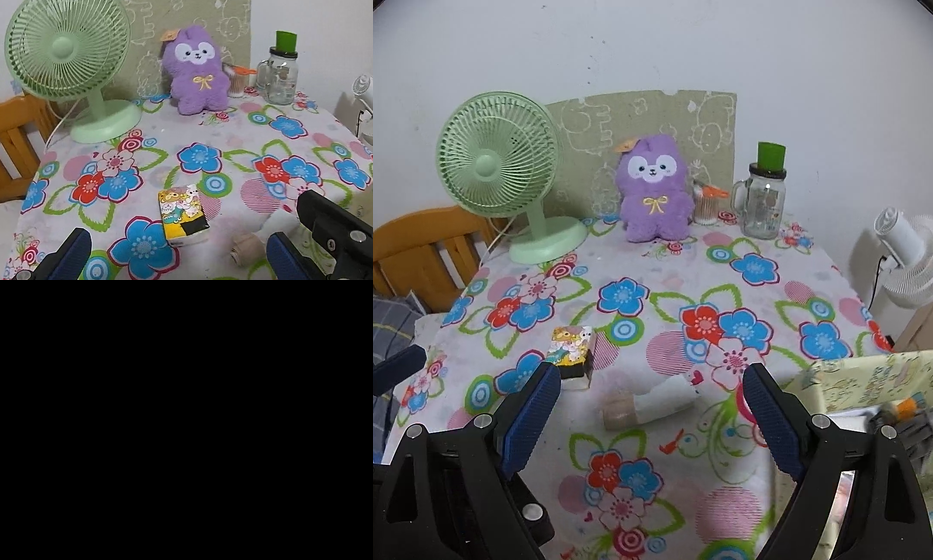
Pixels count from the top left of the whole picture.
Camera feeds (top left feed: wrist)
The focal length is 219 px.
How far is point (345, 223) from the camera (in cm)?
6.8
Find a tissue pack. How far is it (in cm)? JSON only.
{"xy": [183, 214], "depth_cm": 25.4}
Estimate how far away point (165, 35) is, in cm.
45.1
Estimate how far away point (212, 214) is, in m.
0.28
